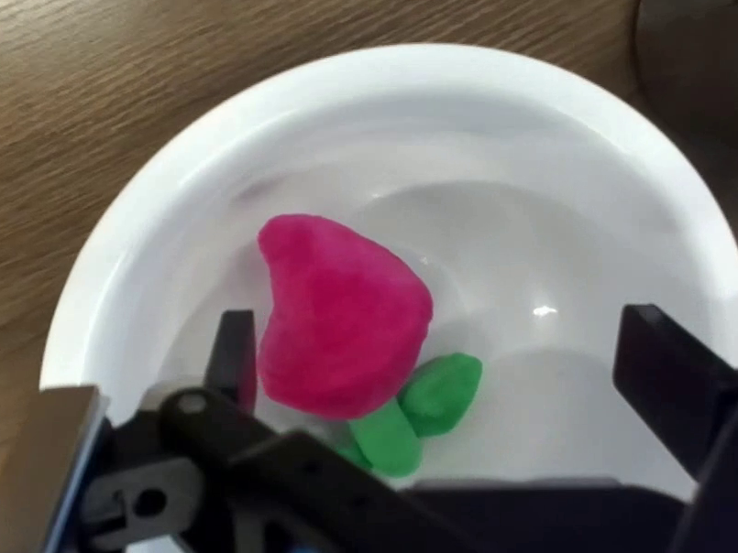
What's the distance between the spot at pixel [265, 243] and the spot at pixel [539, 349], in centimeters?
10.6
Which is the far one, the spot at pixel [123, 22] or the spot at pixel [322, 117]?
spot at pixel [123, 22]
Can you see the beetroot toy? Yes or no?
Yes.
